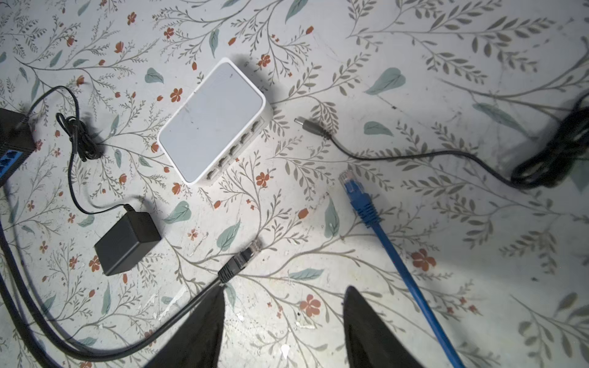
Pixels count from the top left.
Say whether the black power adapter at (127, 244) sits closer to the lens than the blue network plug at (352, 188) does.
no
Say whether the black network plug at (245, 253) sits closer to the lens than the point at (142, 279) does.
yes
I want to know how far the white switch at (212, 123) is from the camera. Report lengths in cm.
Roughly 19.2 centimetres.
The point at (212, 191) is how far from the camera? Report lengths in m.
Looks like 0.206 metres.
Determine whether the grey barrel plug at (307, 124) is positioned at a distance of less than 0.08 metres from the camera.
no
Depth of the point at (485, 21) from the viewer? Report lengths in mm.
160 millimetres, roughly.
